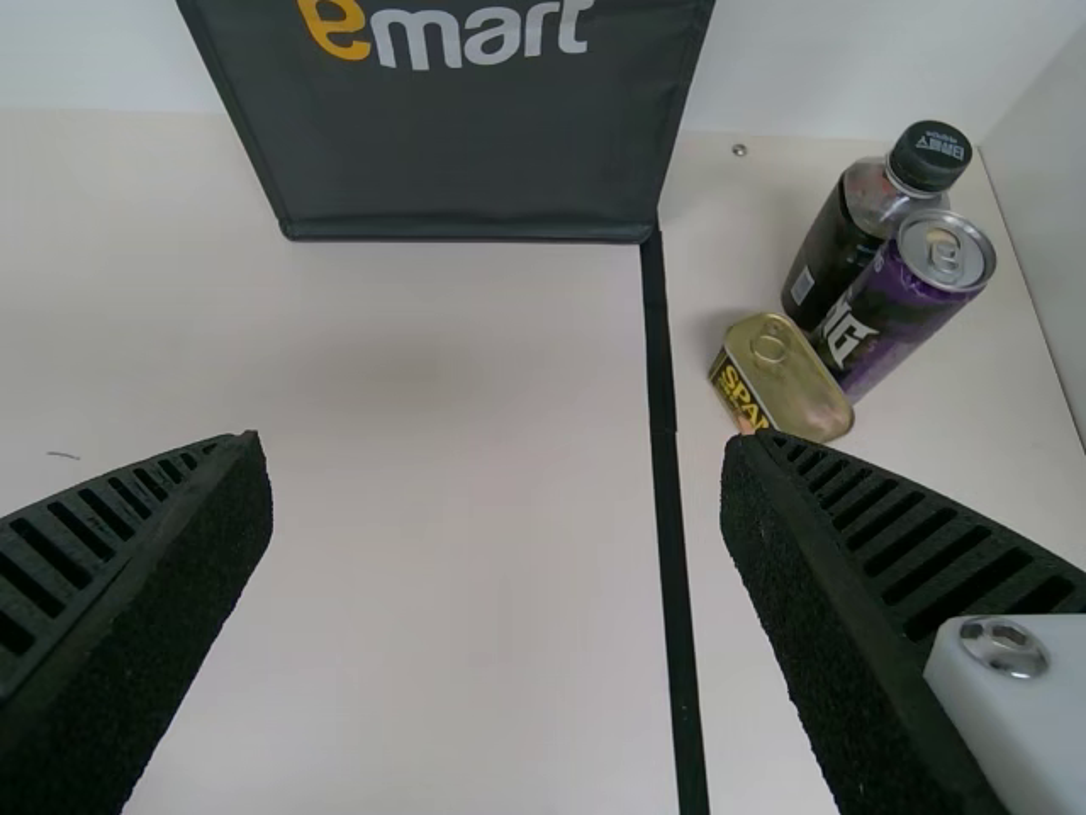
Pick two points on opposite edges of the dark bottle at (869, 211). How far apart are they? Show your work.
Real size ≈ 16.2 cm
Edges: (780, 294), (958, 131)
Apparent size = √((958 - 780)² + (294 - 131)²) = 241 px
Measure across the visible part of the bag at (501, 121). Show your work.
Real size ≈ 28.3 cm
Edges: (233, 121), (677, 121)
Apparent size = 677 - 233 = 444 px
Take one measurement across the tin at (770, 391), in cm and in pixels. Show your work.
Real size ≈ 6.7 cm
Edges: (735, 417), (818, 359)
Apparent size = √((818 - 735)² + (417 - 359)²) = 101 px
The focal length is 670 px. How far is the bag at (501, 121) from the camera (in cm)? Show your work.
Distance from the camera = focal length · real size / apparent size = 670 · 28.3 / 444 = 42.7 cm
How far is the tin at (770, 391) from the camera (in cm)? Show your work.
Distance from the camera = focal length · real size / apparent size = 670 · 6.7 / 101 = 44.4 cm
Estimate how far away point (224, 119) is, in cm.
57.6
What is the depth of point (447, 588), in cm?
41.8
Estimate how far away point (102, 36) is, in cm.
51.3
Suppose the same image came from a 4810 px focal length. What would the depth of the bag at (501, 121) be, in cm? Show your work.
Distance from the camera = focal length · real size / apparent size = 4810 · 28.3 / 444 = 306.6 cm
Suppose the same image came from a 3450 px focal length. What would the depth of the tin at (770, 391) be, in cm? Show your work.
Distance from the camera = focal length · real size / apparent size = 3450 · 6.7 / 101 = 228.9 cm
